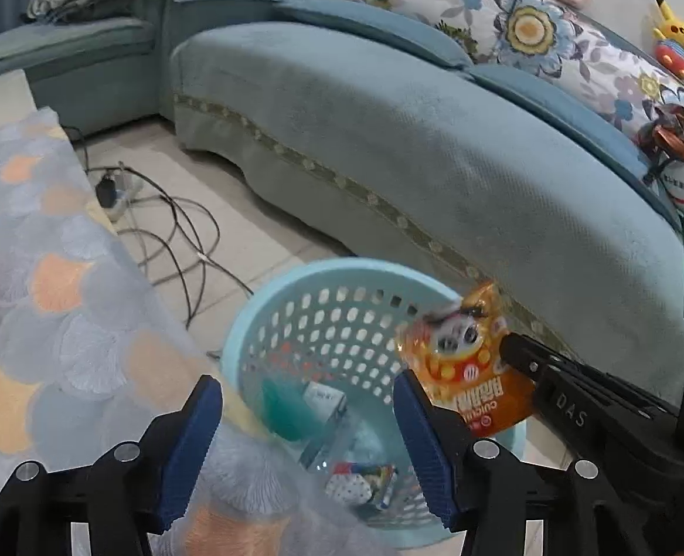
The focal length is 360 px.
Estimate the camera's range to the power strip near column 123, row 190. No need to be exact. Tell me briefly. Roughly 801 mm from the viewpoint.
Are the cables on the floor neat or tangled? The cables are loosely tangled on the floor.
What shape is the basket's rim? Round
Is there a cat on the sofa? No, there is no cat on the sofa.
